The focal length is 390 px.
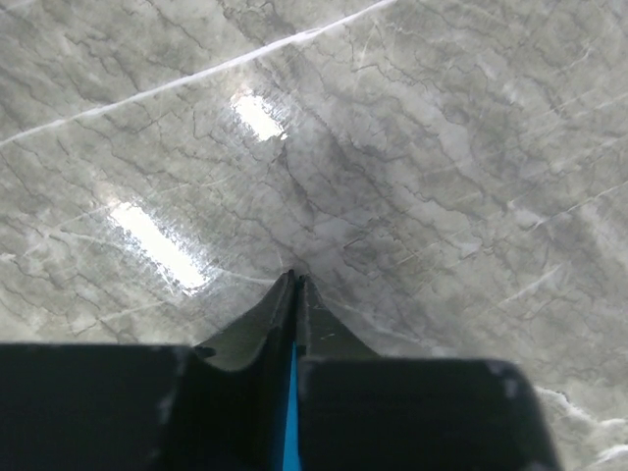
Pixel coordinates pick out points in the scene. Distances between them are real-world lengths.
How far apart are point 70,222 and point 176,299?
0.050 meters

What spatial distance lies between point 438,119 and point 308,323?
0.094 meters

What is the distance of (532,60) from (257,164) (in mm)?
108

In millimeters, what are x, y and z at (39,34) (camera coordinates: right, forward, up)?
(-95, 132, 71)

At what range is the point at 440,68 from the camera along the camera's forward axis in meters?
0.139

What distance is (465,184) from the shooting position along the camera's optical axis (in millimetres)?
148

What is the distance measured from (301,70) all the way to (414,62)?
0.135ft

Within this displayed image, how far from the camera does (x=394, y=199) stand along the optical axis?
0.486 feet

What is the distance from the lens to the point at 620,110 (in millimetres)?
144

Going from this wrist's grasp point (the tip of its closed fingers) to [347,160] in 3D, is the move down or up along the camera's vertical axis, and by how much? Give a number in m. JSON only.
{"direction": "up", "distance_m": 0.047}

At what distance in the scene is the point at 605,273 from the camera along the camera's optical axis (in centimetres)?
15.8

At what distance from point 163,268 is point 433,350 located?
11.6cm

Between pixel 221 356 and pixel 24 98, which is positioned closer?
pixel 221 356

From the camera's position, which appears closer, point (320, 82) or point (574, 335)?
point (320, 82)

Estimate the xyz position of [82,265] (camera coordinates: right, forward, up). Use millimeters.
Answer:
(-90, 149, -11)

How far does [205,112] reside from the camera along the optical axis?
0.139m

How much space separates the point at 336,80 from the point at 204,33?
4.9 cm

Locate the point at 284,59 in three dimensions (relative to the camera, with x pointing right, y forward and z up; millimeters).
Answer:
(-10, 137, 64)

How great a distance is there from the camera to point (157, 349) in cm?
3.4

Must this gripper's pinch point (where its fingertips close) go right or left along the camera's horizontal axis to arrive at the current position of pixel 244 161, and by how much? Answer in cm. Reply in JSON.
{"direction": "left", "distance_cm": 1.9}

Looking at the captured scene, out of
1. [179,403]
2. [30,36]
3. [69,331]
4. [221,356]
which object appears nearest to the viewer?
[179,403]

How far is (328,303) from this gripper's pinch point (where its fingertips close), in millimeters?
16

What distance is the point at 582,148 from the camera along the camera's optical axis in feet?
0.482

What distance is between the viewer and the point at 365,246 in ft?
0.497

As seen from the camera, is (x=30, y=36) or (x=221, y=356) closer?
(x=221, y=356)

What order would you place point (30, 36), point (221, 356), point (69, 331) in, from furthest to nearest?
point (69, 331) → point (30, 36) → point (221, 356)

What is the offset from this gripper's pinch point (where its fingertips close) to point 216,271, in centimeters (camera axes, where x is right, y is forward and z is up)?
(-3.2, 0.2, 0.5)
